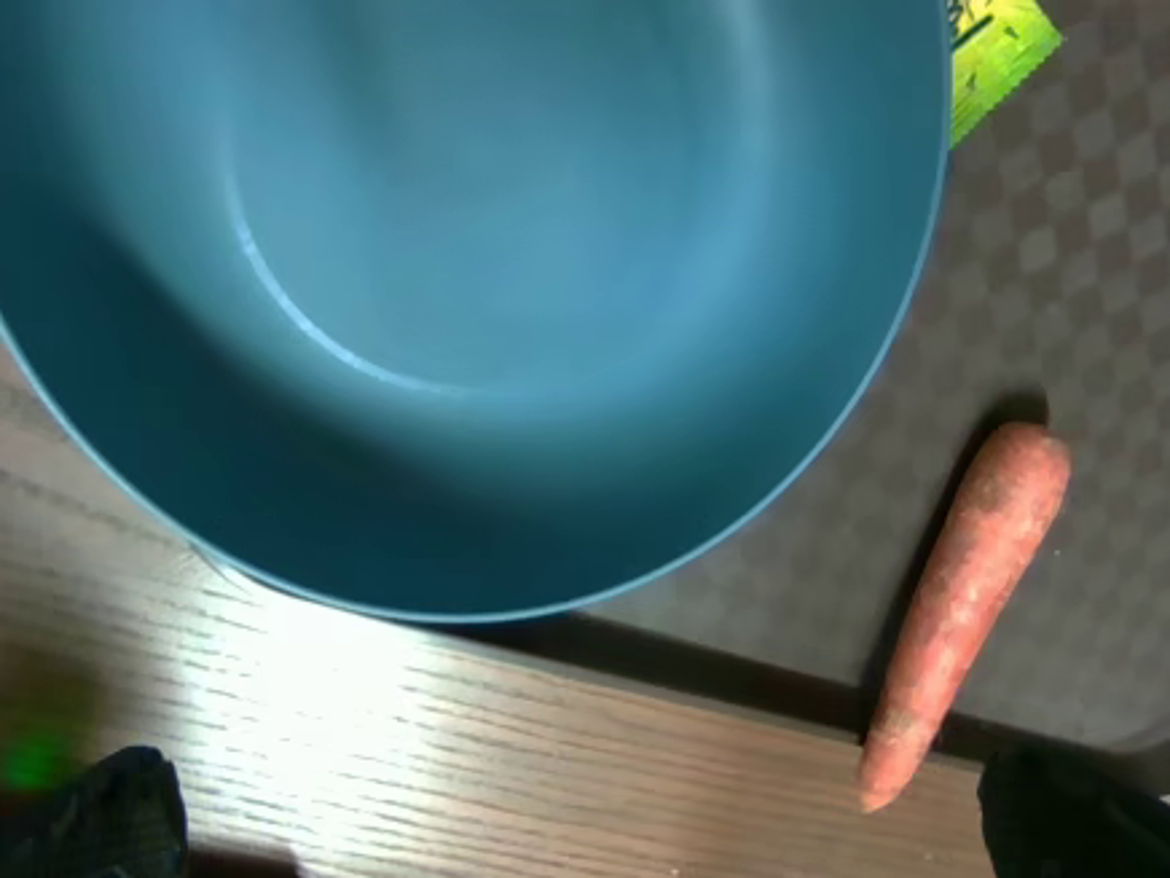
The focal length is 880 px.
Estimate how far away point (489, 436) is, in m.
0.234
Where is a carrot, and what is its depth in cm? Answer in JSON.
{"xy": [1007, 500], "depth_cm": 26.1}
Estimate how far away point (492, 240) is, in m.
0.222
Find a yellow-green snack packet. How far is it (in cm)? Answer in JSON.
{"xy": [1007, 38], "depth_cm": 22.7}
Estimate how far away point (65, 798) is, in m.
0.077
